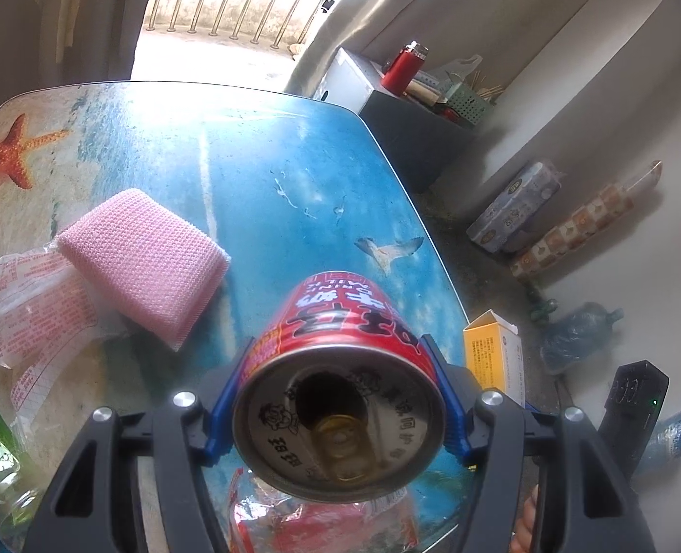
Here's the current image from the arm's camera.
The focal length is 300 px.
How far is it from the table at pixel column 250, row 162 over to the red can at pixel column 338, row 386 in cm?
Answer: 26.7
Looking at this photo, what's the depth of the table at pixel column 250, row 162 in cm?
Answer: 28.5
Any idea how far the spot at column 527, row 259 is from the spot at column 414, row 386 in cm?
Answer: 160.8
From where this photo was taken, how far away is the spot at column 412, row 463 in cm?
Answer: 8.6
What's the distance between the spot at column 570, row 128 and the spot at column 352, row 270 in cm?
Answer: 130.8
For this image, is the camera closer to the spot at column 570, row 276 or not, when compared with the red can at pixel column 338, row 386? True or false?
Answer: False
